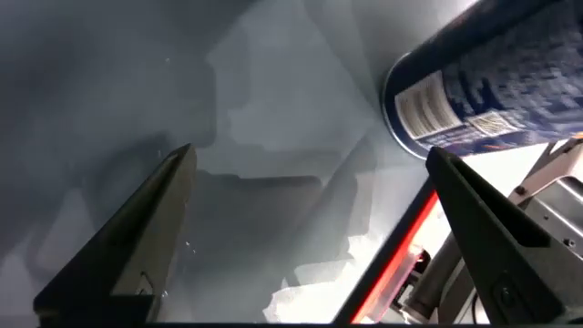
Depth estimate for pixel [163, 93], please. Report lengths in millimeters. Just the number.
146
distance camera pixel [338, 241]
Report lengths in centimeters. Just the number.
15
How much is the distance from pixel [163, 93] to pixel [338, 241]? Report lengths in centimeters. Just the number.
11
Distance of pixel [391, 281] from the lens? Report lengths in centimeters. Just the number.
16
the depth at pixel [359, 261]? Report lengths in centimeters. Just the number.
16
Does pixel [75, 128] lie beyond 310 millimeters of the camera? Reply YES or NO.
NO
